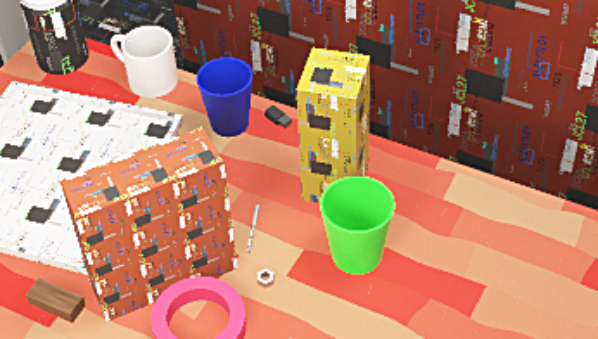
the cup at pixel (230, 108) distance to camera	1.4 m
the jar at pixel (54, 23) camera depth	1.4 m
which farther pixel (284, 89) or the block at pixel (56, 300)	pixel (284, 89)
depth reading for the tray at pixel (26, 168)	1.4 m
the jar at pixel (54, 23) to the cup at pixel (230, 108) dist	0.3 m
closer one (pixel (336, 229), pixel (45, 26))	pixel (336, 229)
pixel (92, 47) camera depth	1.6 m
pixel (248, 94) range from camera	1.4 m
